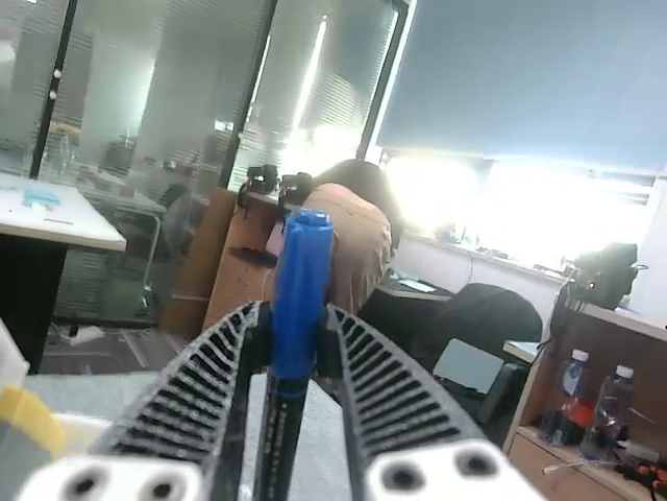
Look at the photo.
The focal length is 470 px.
Let me know the depth of the point at (247, 84). Answer: approx. 2.27 metres
camera to the point at (549, 233) distance pls Answer: approx. 1.88 metres
Order the point at (80, 389) and the point at (516, 113) by distance to the camera: which is closest? Answer: the point at (80, 389)
Tell me how far into the scene the point at (281, 63) sits, measured from the camera. Answer: approx. 2.34 metres
Would you say the point at (196, 39) lies more than 1.1 metres from where the camera is? Answer: yes
